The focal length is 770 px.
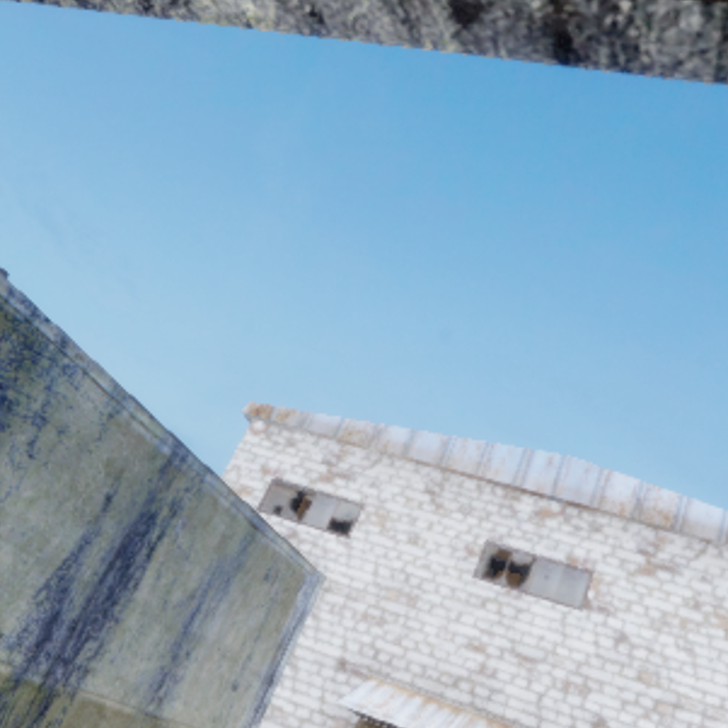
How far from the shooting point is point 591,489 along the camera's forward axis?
63.5ft

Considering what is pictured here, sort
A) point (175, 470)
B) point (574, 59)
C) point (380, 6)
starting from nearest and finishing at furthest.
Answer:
point (574, 59) < point (380, 6) < point (175, 470)

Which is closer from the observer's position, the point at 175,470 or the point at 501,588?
the point at 175,470

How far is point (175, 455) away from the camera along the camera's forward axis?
2510mm

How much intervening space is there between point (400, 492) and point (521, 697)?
6274 mm

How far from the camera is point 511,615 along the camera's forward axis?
724 inches

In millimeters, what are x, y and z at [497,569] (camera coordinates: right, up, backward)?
(5121, -7793, -28134)

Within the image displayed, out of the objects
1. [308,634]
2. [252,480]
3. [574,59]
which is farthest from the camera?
[252,480]

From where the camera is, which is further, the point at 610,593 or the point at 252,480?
the point at 252,480

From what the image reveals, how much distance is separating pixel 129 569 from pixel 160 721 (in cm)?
62

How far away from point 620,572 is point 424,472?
19.4 ft

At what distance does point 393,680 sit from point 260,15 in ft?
62.9

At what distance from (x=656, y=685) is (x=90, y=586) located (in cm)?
1755

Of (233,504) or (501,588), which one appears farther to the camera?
(501,588)

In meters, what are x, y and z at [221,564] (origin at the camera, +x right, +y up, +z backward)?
(-0.48, -0.72, -2.79)

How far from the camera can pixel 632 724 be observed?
53.5 feet

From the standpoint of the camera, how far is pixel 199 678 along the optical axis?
279cm

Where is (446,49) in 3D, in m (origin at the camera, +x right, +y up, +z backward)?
(0.10, 0.33, -0.85)

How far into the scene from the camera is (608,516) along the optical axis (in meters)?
19.1

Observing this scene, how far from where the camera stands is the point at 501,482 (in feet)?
66.0

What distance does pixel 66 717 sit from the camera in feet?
7.52

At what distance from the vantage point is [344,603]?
19711mm

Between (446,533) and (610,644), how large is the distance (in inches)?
198
